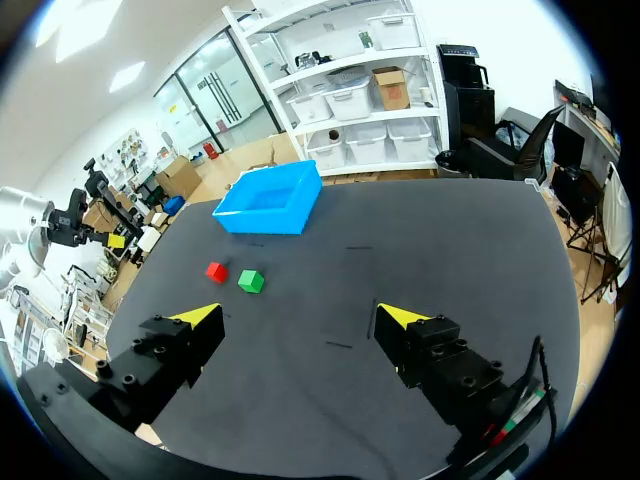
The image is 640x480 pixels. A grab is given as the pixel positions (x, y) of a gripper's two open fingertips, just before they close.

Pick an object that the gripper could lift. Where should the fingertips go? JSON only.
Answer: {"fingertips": [[249, 302], [260, 267]]}

